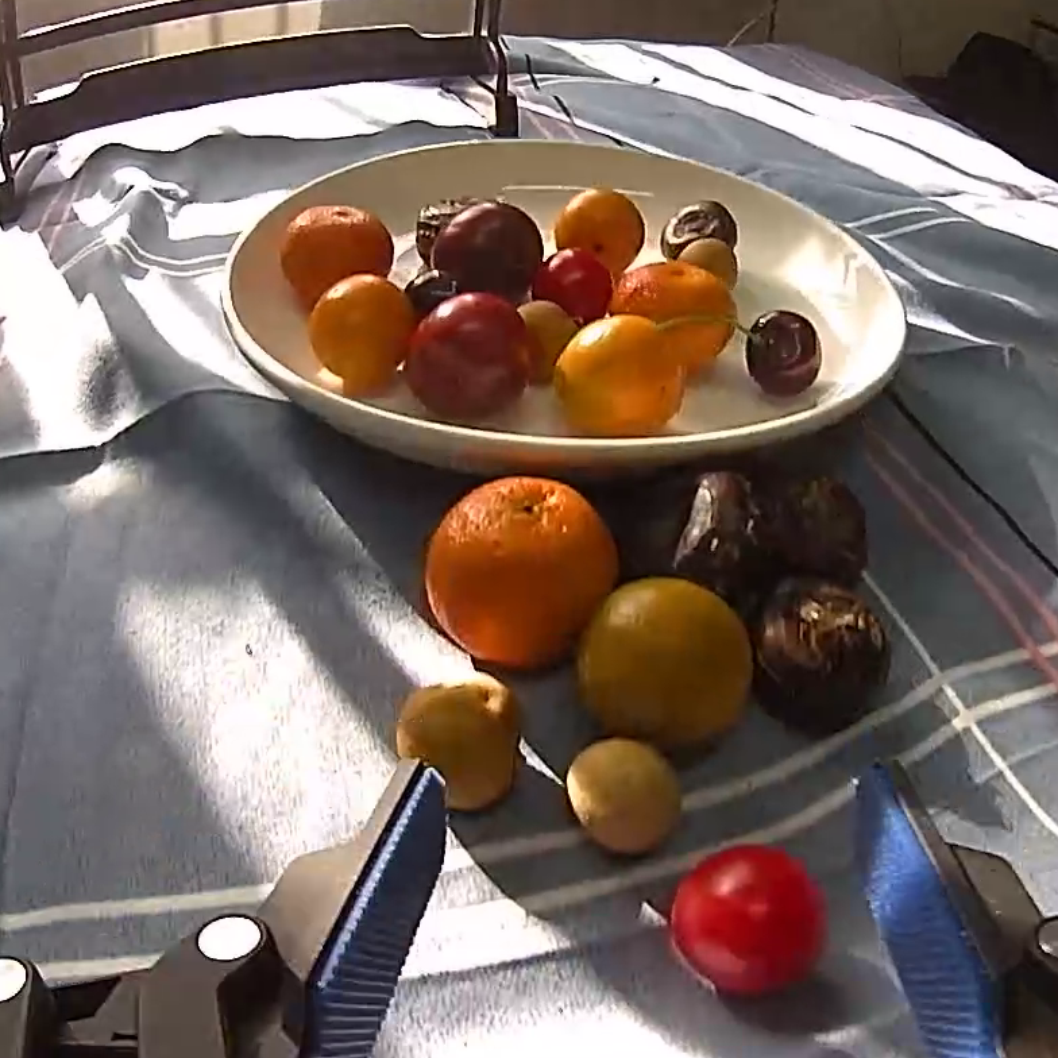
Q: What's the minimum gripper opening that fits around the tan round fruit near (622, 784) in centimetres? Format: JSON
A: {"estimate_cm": 2.4}
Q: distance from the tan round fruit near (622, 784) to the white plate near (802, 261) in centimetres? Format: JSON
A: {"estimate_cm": 27.2}
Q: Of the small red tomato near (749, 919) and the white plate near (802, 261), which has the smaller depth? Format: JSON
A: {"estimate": "small red tomato"}
